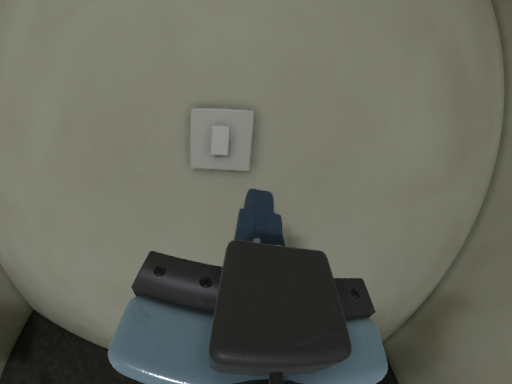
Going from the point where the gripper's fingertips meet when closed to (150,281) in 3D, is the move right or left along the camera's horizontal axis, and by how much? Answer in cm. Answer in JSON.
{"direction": "left", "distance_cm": 3.8}

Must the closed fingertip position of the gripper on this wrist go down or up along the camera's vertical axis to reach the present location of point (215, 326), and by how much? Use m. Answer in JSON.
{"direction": "down", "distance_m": 0.017}

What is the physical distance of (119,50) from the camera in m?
0.184

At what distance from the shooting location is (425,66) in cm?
21.7

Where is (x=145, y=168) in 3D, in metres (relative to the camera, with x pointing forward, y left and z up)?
(0.266, 0.171, 0.036)

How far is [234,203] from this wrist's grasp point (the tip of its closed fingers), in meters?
0.149

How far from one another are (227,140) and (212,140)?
0.020 meters

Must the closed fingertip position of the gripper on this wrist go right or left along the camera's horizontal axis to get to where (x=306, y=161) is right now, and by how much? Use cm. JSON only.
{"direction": "right", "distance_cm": 7.5}

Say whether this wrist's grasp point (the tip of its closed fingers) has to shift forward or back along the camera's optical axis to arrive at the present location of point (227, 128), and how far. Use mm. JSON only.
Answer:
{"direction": "forward", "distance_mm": 84}

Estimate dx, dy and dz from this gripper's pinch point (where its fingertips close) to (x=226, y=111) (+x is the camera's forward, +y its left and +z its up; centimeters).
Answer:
(7.9, 4.0, 11.5)

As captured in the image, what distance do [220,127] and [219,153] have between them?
3.4 cm

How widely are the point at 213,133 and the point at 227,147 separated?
2.6 cm

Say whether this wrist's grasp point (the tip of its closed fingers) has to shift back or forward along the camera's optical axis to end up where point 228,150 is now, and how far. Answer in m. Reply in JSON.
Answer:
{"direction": "forward", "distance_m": 0.093}

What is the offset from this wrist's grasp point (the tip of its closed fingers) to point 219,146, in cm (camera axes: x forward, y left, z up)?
(9.0, 4.9, 7.0)

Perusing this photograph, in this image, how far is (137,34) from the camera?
179 mm

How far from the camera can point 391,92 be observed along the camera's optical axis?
242 mm

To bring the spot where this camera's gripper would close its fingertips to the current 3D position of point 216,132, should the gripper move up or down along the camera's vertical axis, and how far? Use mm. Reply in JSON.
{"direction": "up", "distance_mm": 88}

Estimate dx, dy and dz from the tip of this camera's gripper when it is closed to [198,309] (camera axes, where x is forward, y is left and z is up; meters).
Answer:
(-0.104, 0.020, -0.029)

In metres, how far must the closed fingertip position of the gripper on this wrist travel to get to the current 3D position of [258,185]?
0.137

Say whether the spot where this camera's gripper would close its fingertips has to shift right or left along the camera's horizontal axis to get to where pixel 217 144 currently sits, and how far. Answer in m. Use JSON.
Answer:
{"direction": "left", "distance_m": 0.052}
